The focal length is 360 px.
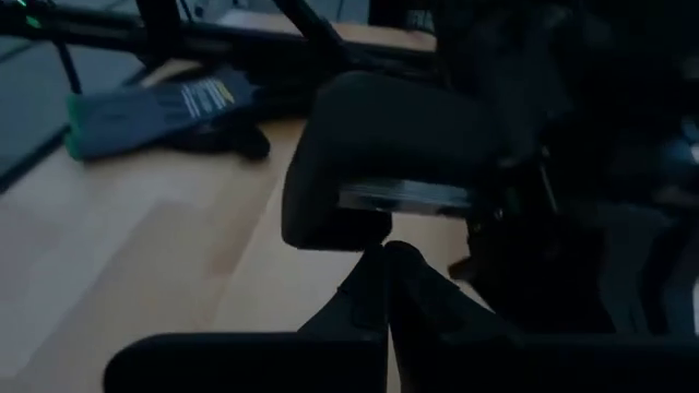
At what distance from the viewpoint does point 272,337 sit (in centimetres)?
3.5

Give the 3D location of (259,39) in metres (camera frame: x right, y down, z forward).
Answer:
(-0.107, -0.182, 0.408)

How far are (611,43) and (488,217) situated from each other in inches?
2.28

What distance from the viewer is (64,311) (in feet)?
0.706

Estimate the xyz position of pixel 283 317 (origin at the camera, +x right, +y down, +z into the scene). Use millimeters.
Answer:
(-42, 74, 219)

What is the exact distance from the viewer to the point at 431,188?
9.7cm

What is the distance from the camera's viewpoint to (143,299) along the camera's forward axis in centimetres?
22.3

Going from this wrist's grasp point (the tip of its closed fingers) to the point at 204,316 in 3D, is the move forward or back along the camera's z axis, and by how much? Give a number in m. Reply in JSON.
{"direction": "forward", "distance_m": 0.108}

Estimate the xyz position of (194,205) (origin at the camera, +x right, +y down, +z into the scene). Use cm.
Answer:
(-12.4, 0.6, 28.0)

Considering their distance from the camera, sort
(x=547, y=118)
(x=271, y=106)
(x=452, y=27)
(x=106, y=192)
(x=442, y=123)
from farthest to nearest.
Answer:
(x=271, y=106) > (x=106, y=192) > (x=452, y=27) > (x=547, y=118) > (x=442, y=123)

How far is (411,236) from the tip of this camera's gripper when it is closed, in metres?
0.163

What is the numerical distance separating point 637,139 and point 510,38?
0.177 ft

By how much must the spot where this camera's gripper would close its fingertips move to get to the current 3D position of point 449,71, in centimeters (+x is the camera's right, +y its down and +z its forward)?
(3.1, -7.3, 4.3)

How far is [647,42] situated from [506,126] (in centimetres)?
4.0

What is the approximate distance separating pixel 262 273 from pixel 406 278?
0.587 feet

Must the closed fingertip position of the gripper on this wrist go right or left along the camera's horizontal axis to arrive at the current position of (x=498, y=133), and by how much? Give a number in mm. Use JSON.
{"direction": "right", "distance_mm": 23}

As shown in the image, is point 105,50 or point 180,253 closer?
point 180,253

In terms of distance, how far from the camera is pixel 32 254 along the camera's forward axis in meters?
0.242

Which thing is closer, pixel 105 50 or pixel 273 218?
pixel 273 218

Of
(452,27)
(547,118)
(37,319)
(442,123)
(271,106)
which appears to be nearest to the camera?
(442,123)

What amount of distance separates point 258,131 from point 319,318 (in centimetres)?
29.1

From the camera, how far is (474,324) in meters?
0.060

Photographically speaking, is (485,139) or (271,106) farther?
(271,106)

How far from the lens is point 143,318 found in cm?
21.5

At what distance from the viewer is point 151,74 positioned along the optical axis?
16.51 inches

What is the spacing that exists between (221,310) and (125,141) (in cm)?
19.1

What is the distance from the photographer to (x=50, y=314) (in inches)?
8.40
